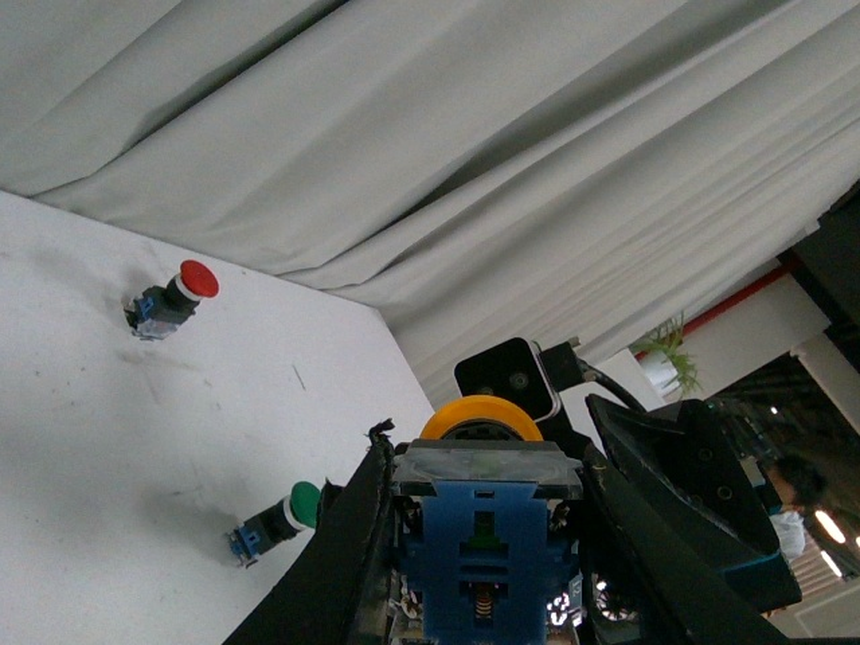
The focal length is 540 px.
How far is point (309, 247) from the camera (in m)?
0.691
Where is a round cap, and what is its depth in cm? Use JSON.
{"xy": [198, 278], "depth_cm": 45.0}
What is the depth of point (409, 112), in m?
0.539
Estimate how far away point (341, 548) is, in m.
0.070
